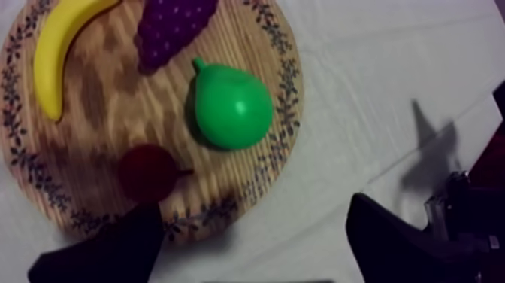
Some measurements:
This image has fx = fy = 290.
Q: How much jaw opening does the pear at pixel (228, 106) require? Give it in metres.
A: I'd say 0.065 metres.
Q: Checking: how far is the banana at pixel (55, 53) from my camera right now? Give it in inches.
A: Approximately 8.1 inches.
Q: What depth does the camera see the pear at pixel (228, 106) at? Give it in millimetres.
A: Somewhere near 228 millimetres.
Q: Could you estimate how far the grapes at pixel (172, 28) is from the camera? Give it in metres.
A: Its depth is about 0.234 metres.
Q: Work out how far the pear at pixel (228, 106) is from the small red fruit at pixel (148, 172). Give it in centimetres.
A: I get 8.4 centimetres.
